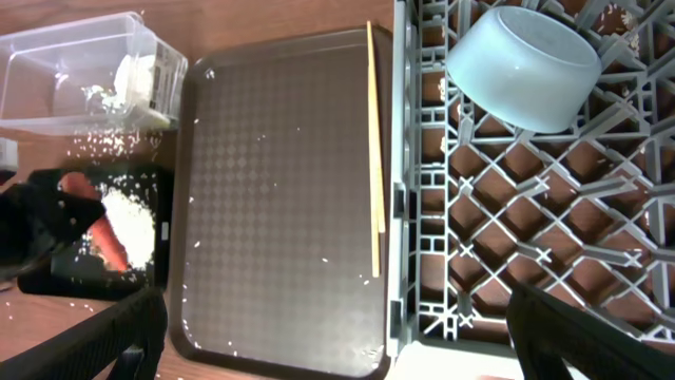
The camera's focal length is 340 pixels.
In this image, the depth of the orange carrot at (76, 185) is roughly 40.6 cm.
To grasp the white bowl at (523, 64), the gripper must open about 10.2 cm.
The straight-line distance between the white bowl at (523, 64) and the orange carrot at (76, 185) is 48.0 cm.
The white bowl at (523, 64) lies at roughly 23.9 cm from the camera.
